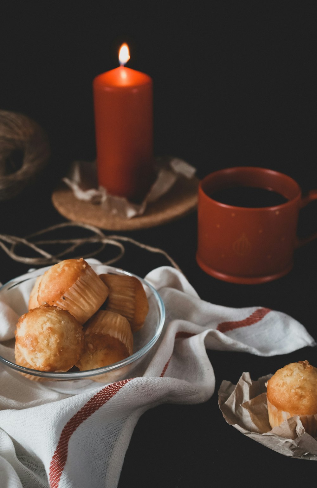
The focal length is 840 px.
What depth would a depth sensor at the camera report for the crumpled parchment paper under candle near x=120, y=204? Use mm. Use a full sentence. Judging by eye, the crumpled parchment paper under candle near x=120, y=204 is 815 millimetres from the camera.
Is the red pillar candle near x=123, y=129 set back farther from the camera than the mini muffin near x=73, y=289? yes
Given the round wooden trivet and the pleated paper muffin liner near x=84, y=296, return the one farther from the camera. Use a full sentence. Of the two, the round wooden trivet and the pleated paper muffin liner near x=84, y=296, the farther is the round wooden trivet.
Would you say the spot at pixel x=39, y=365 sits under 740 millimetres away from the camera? yes
